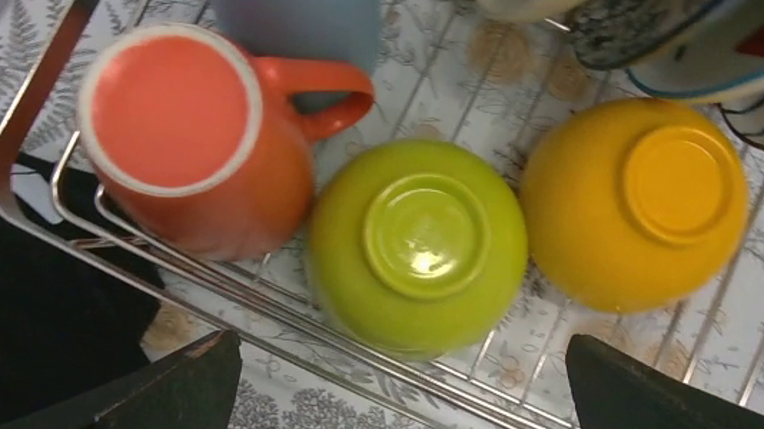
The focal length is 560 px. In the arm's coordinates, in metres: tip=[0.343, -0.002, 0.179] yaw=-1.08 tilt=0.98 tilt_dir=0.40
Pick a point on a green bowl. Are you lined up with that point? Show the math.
Green bowl: pixel (417, 235)
Where the gripper would land if lowered straight down: (377, 343)
Offset right in the image ≈ 0.014 m
Offset up in the image ≈ 0.043 m
Image right, in the arm's axes = (cos(yaw), sin(yaw)) = (cos(-1.08), sin(-1.08)) = (0.471, -0.882)
Image up, in the arm's axes = (-sin(yaw), cos(yaw)) = (0.882, 0.471)
Move = offset right × image right + offset up × image up = 0.014 × (0.471, -0.882) + 0.043 × (0.882, 0.471) = (0.045, 0.008) m
New position = tip + move = (0.343, -0.002) + (0.045, 0.008) = (0.388, 0.006) m
Distance to move = √(0.045² + 0.008²) = 0.046 m
Lined up (within 0.02 m)? 0.046 ≥ 0.02, so no
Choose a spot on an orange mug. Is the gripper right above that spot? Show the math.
Orange mug: pixel (198, 142)
Where the gripper would land if lowered straight down: (377, 343)
Offset right in the image ≈ -0.062 m
Offset up in the image ≈ 0.064 m
Image right, in the arm's axes = (cos(yaw), sin(yaw)) = (cos(-1.08), sin(-1.08)) = (0.471, -0.882)
Image up, in the arm's axes = (-sin(yaw), cos(yaw)) = (0.882, 0.471)
Move = offset right × image right + offset up × image up = -0.062 × (0.471, -0.882) + 0.064 × (0.882, 0.471) = (0.027, 0.085) m
New position = tip + move = (0.343, -0.002) + (0.027, 0.085) = (0.370, 0.083) m
Distance to move = √(0.027² + 0.085²) = 0.089 m
Lined up (within 0.02 m)? 0.089 ≥ 0.02, so no
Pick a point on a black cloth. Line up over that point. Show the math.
Black cloth: pixel (52, 328)
Where the gripper would land if lowered straight down: (377, 343)
Offset right in the image ≈ -0.145 m
Offset up in the image ≈ 0.006 m
Image right, in the arm's axes = (cos(yaw), sin(yaw)) = (cos(-1.08), sin(-1.08)) = (0.471, -0.882)
Image up, in the arm's axes = (-sin(yaw), cos(yaw)) = (0.882, 0.471)
Move = offset right × image right + offset up × image up = -0.145 × (0.471, -0.882) + 0.006 × (0.882, 0.471) = (-0.063, 0.131) m
New position = tip + move = (0.343, -0.002) + (-0.063, 0.131) = (0.280, 0.129) m
Distance to move = √((-0.063)² + 0.131²) = 0.145 m
Lined up before moving (within 0.02 m)? 0.145 ≥ 0.02, so no
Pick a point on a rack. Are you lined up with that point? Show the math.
Rack: pixel (515, 413)
Where the gripper would land if lowered straight down: (377, 343)
Offset right in the image ≈ 0.081 m
Offset up in the image ≈ -0.040 m
Image right, in the arm's axes = (cos(yaw), sin(yaw)) = (cos(-1.08), sin(-1.08)) = (0.471, -0.882)
Image up, in the arm's axes = (-sin(yaw), cos(yaw)) = (0.882, 0.471)
Move = offset right × image right + offset up × image up = 0.081 × (0.471, -0.882) + (-0.040) × (0.882, 0.471) = (0.003, -0.090) m
New position = tip + move = (0.343, -0.002) + (0.003, -0.090) = (0.346, -0.092) m
Distance to move = √(0.003² + (-0.090)²) = 0.090 m
Lined up (within 0.02 m)? 0.090 ≥ 0.02, so no
